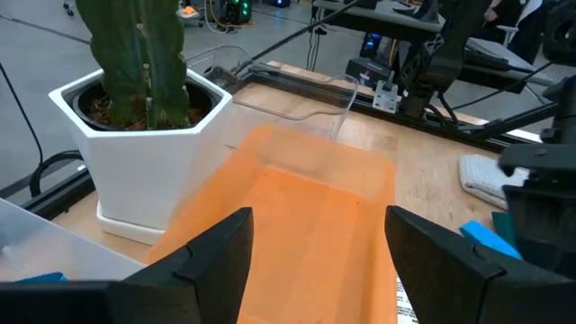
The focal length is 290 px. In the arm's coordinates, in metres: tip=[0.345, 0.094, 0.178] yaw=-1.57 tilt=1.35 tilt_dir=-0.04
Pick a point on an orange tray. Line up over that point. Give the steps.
Orange tray: pixel (306, 198)
Going straight down, the gripper lands: below the image
Gap right in the image ≈ 0.037 m
Gap up in the image ≈ 0.219 m
Image right, in the arm's axes = (cos(yaw), sin(yaw)) = (cos(-1.57), sin(-1.57)) = (0.001, -1.000)
Image up, in the arm's axes = (-sin(yaw), cos(yaw)) = (1.000, 0.001)
Move = gap right * image right + gap up * image up = 0.037 * (0.001, -1.000) + 0.219 * (1.000, 0.001) = (0.219, -0.037) m
Target = tip + move = (0.345, 0.094) + (0.219, -0.037) = (0.564, 0.057) m
Length of the move = sqrt(0.219^2 + (-0.037)^2) = 0.222 m
Lined up to begin with (within 0.02 m)? 0.222 >= 0.02, so no
